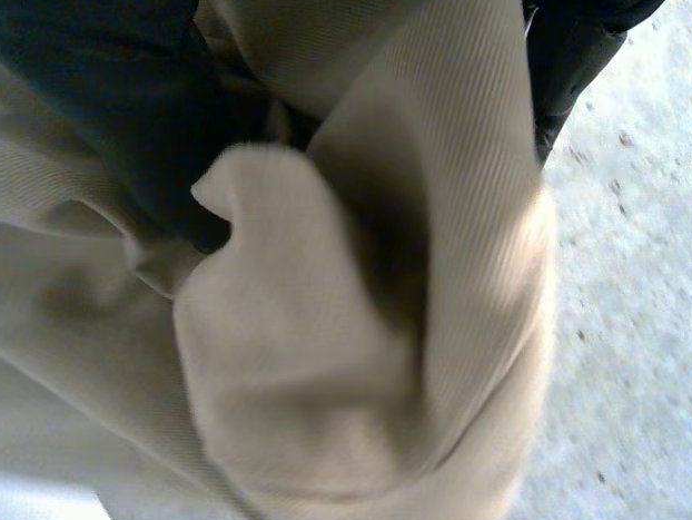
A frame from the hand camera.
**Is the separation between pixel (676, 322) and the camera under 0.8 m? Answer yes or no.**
yes

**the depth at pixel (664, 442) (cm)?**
It's 41.1 cm away.

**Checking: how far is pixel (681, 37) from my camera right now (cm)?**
Approximately 48.7 cm.

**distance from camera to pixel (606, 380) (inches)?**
It's roughly 16.7 in from the lens.

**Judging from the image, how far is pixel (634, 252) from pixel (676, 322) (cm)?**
Around 7.8 cm.

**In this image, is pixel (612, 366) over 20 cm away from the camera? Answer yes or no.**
yes

